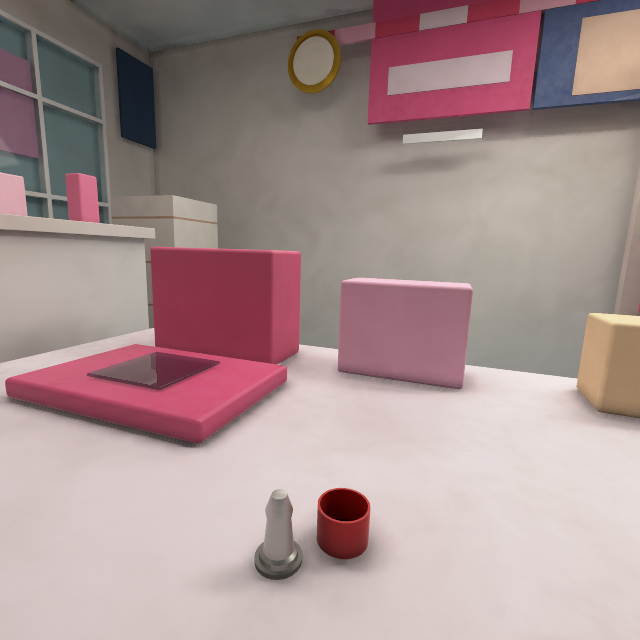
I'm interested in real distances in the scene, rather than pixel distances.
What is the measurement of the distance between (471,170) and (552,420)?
2.329 meters

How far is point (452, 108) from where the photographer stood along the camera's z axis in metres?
2.486

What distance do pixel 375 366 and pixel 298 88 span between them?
8.453ft

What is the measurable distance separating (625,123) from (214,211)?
2817 mm

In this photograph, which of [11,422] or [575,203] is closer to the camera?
[11,422]

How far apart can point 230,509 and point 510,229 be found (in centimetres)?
275.5

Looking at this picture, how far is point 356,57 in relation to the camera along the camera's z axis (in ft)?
9.255

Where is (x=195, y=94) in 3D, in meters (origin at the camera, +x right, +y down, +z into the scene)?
(-1.130, -2.047, 3.344)

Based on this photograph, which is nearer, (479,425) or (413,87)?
(479,425)

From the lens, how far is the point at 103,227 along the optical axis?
1545mm

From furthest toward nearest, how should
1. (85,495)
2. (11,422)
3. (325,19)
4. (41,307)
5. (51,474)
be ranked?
(325,19), (41,307), (11,422), (51,474), (85,495)

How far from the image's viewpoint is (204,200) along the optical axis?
11.432ft

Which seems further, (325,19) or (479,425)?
(325,19)

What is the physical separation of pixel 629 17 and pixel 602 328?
2381 mm

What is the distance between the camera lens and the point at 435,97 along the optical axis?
2511mm

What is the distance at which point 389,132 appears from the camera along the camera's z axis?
2.823 metres

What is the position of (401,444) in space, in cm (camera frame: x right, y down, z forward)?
(15.6, 23.8, 70.5)

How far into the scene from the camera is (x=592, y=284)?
8.279 feet

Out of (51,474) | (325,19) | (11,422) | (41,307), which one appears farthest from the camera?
(325,19)

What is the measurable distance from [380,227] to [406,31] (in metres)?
1.304

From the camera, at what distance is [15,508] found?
19.77 inches

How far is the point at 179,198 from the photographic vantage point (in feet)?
8.094

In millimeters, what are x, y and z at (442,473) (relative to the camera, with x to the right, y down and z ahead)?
(205, 256, 615)
